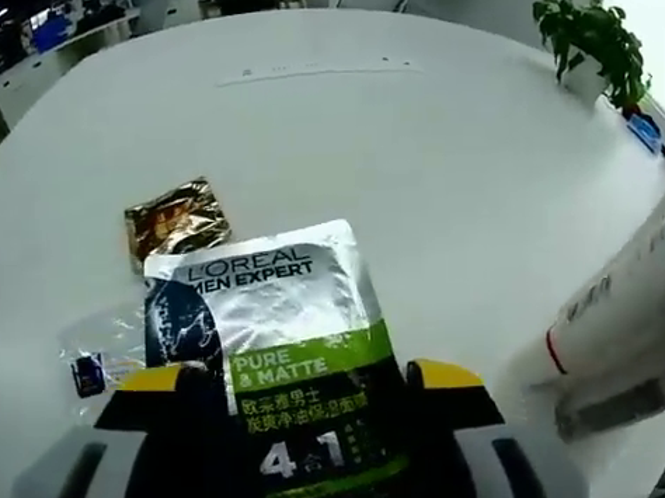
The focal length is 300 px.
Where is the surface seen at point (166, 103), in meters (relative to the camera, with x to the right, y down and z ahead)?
(-0.184, -0.165, 0.266)

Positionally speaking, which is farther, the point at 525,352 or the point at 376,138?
the point at 376,138

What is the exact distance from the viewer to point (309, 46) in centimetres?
39.3

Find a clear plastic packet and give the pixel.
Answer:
(97, 359)

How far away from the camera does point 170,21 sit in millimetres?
1255

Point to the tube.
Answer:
(637, 268)

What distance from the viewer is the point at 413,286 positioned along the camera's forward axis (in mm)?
153

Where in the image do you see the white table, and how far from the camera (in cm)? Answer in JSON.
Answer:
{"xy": [406, 149], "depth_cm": 22.6}

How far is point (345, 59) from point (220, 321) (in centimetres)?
38.4

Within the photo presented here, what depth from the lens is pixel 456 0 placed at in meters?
1.943

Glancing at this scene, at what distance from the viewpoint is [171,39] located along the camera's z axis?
1.568 feet

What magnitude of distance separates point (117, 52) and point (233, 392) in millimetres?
831

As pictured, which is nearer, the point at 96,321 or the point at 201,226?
the point at 96,321

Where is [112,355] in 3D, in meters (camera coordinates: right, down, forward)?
(-0.109, 0.057, 0.113)

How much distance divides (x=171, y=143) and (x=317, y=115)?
13.3cm

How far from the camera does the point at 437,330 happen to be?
13.8 centimetres

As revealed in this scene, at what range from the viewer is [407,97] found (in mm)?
289

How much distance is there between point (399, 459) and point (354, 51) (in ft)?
1.602

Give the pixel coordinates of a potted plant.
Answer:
[595, 37]

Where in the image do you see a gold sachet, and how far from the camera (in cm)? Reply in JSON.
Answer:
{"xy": [177, 216], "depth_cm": 16.8}

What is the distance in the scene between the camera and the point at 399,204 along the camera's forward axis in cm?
18.8

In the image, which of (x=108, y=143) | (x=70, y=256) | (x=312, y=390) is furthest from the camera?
(x=108, y=143)
